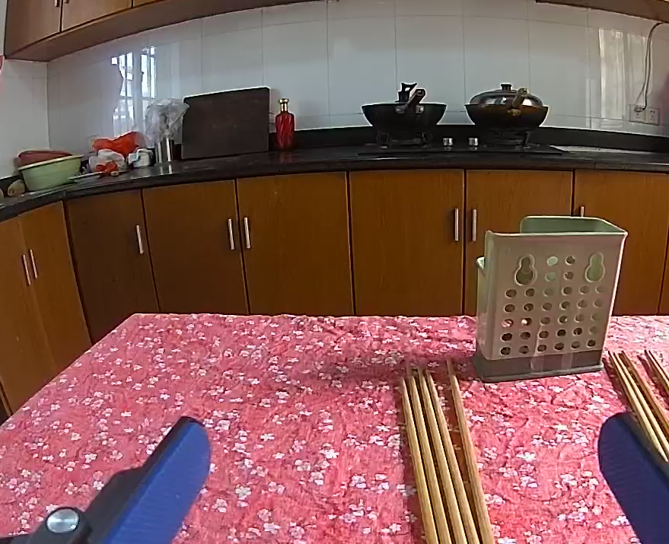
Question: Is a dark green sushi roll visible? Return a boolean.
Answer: false

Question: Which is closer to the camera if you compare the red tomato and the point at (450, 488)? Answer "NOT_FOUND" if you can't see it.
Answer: NOT_FOUND

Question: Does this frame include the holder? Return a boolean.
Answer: true

